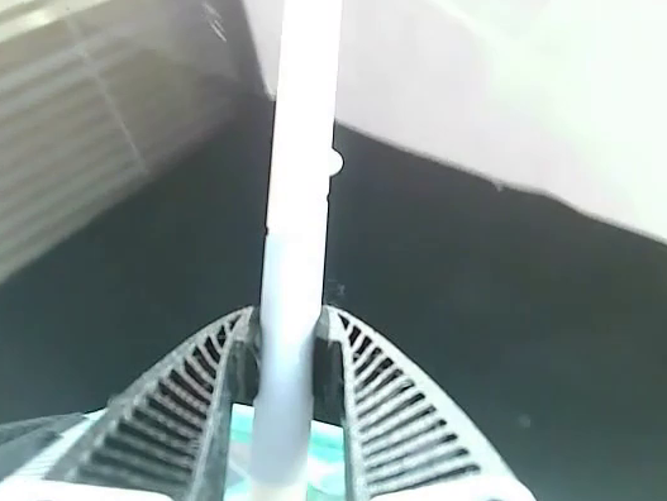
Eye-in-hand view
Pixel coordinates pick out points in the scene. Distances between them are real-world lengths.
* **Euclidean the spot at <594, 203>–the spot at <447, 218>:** 5.2in
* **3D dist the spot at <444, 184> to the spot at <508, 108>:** 5.6in
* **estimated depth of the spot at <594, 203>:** 19.5in
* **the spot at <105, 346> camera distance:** 20.5in
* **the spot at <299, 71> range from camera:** 5.5in
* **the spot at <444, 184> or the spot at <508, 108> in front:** the spot at <508, 108>
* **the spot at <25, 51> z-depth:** 19.9in
